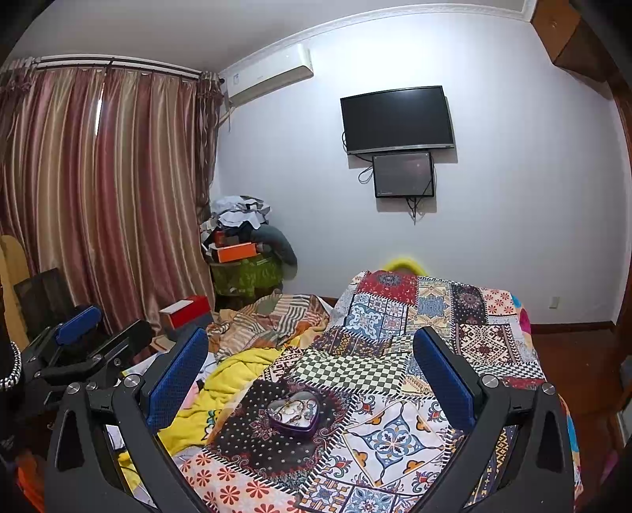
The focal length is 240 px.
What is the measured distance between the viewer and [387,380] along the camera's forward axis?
1.484 feet

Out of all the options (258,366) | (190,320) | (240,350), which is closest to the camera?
(258,366)

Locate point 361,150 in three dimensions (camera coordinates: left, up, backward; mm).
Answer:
(-356, 741, -1496)

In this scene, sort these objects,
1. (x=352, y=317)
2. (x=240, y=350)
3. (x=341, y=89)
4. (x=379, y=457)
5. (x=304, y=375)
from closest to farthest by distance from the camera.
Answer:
(x=379, y=457) → (x=304, y=375) → (x=352, y=317) → (x=240, y=350) → (x=341, y=89)

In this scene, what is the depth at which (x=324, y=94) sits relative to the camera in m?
1.545

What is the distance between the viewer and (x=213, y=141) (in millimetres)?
2038

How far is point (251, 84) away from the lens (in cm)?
166.1

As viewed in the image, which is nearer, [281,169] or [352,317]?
[352,317]

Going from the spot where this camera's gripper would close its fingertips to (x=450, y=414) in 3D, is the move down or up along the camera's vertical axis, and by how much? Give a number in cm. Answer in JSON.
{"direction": "down", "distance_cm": 2.4}

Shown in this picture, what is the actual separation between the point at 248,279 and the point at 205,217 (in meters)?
0.858

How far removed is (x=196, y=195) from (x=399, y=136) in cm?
176.1

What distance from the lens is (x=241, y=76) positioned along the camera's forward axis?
5.506ft

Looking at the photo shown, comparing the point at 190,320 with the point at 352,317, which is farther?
the point at 190,320

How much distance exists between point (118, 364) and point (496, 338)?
901mm

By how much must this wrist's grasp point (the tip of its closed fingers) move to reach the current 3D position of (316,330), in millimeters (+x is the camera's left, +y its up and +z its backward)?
(-29, -221, -762)

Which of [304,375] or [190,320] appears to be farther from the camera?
[190,320]

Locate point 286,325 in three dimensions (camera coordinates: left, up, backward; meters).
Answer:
(0.106, -0.316, -1.175)

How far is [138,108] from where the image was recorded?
1.349 meters

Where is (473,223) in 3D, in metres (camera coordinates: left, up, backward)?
(-1.069, 0.242, -1.310)

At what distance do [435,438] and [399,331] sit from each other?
467 mm

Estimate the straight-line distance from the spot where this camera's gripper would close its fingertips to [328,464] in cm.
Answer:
33.4

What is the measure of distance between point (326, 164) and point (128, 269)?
1646 millimetres

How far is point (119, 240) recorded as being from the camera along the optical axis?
4.423ft

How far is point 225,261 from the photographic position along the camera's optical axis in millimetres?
1678

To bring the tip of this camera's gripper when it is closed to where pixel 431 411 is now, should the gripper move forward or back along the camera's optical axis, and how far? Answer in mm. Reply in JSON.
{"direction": "forward", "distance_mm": 218}

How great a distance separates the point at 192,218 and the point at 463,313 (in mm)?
1984

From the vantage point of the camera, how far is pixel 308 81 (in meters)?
1.562
